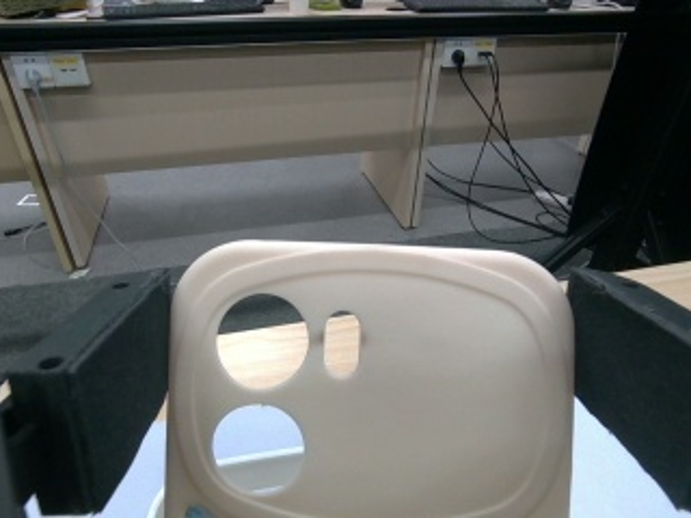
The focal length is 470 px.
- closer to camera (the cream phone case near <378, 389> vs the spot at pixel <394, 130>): cream phone case near <378, 389>
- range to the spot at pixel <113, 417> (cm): 7.1
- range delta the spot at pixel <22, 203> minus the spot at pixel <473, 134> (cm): 27.0
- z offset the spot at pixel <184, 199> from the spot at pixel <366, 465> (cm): 186.9
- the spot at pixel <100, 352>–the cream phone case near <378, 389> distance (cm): 5.1
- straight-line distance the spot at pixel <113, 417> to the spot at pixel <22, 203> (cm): 224.8
